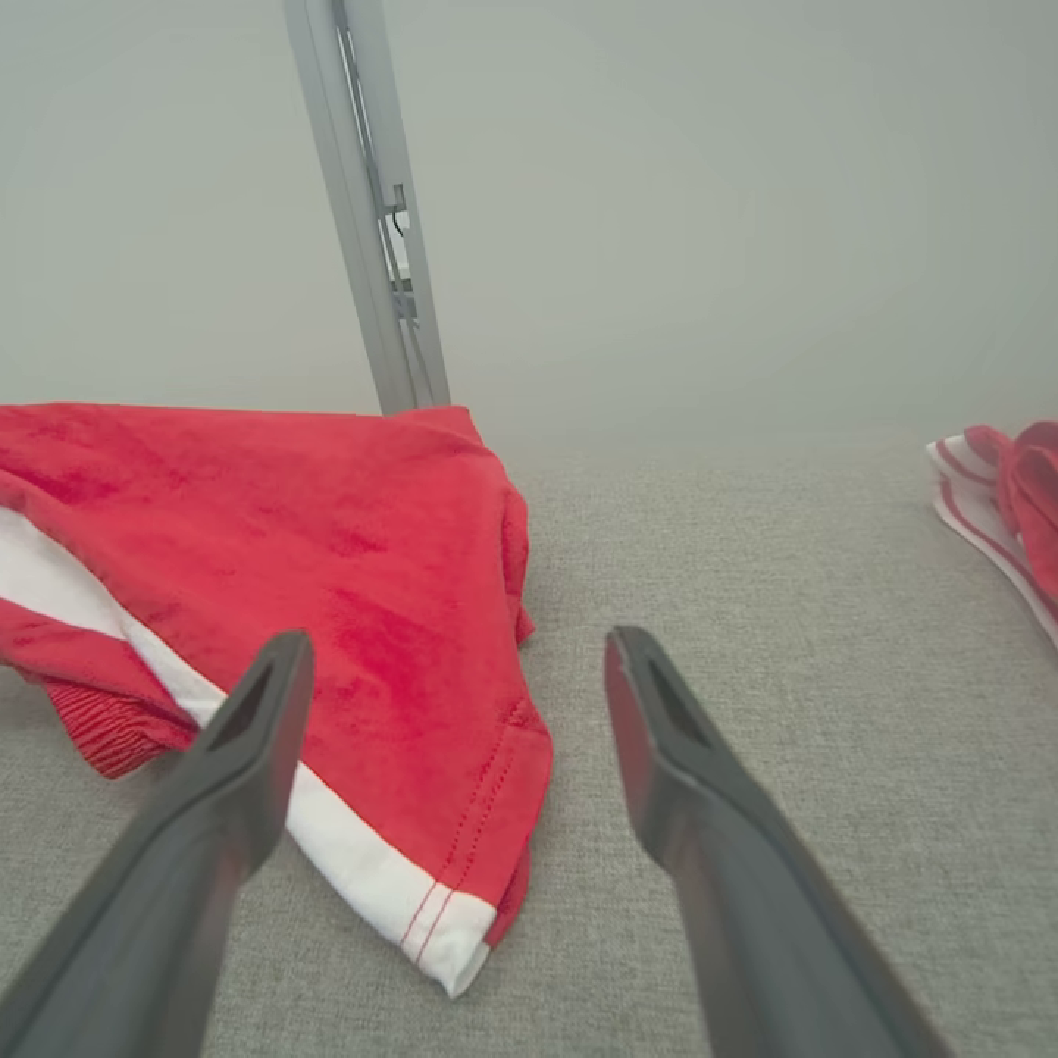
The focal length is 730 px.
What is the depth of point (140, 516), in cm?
26.7
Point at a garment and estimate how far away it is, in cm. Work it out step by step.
Position in the image: (119, 538)
Edge pixels: (101, 770), (327, 416)
Size in the image = sqrt((327 - 101)^2 + (770 - 416)^2) = 420 px
True size ≈ 15.1 cm
Distance from the camera = focal length * true size / size in the image = 730 * 15.1 / 420 = 26.2 cm
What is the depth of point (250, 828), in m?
0.08
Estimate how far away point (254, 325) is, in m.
0.70
